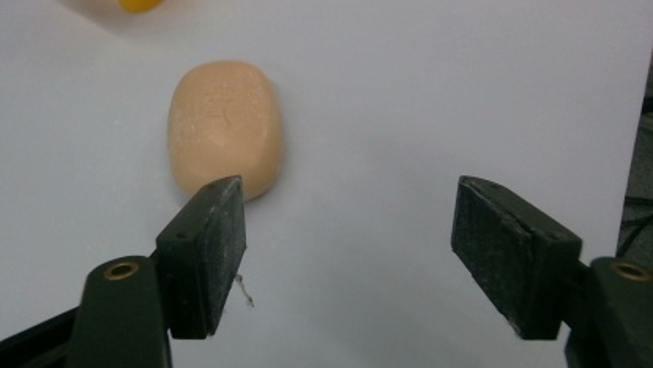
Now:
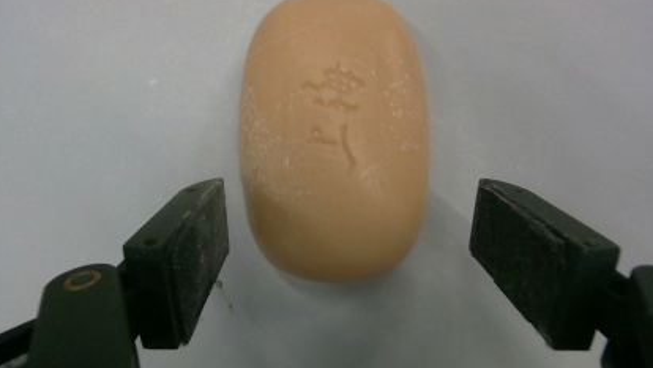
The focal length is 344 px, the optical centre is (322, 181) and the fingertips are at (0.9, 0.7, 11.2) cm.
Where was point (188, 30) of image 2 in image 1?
[151, 89]
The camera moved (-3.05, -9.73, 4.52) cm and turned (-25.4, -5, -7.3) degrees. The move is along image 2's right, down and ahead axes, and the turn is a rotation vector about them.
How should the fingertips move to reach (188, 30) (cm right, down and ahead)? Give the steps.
Same point in image 1: (151, 89)
Lens distortion: small
With the camera's turn undone = (151, 89) rotated by (25.4, 5, 7.3) degrees = (173, -129)
Disparity in y = -129 − 30 = -159 px
Pixels from centre = -129 − 181 = -310 px
Depth = (focal length × move down − pixels from centre × move ahead) / disparity = (344 × (-9.73) − (-310) × 4.52) / (-159) = (-3347.12 − (-1401.2)) / (-159) = -1945.92 / (-159) = 12.2 cm
Right of the camera = (x − centre x) × depth / focal length = (188 − 322) × 12.2 / 344 = -4.8 cm
Down from the camera = (y − centre y) × depth / focal length = (30 − 181) × 12.2 / 344 = -5.4 cm
Offset = (right, down, depth) − fingertips = (-4.8, -5.4, 12.2) − (0.9, 0.7, 11.2) = (-5.7, -6.1, 1.0) cm
Between the fingers? no
